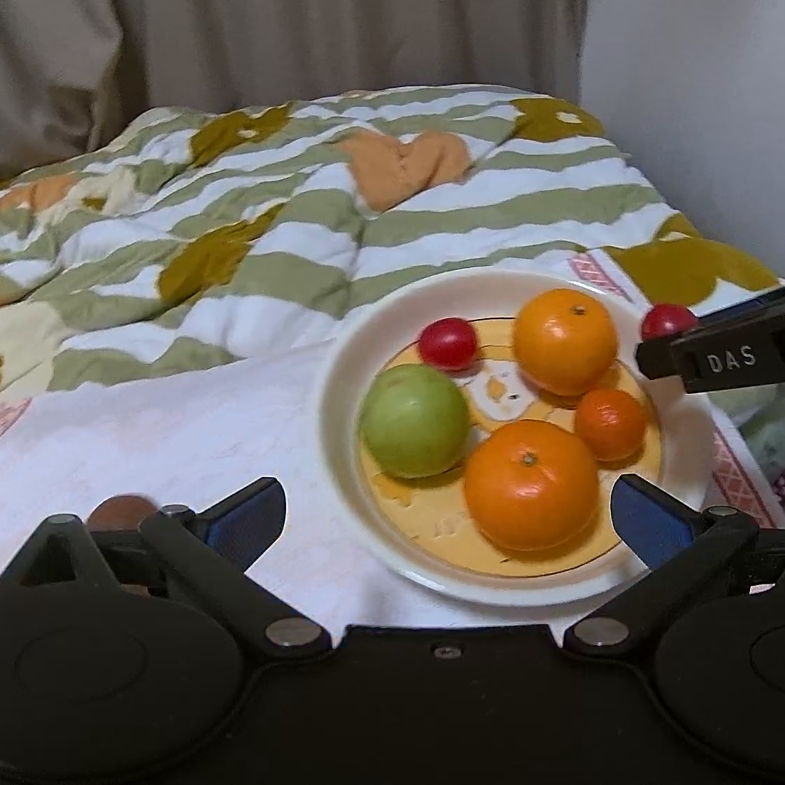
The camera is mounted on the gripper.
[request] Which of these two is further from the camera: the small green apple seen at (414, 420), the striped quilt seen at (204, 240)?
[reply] The striped quilt.
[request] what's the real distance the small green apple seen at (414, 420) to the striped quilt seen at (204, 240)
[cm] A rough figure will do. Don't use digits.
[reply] Fifty-nine centimetres.
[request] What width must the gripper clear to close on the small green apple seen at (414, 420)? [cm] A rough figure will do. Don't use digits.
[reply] Five centimetres.
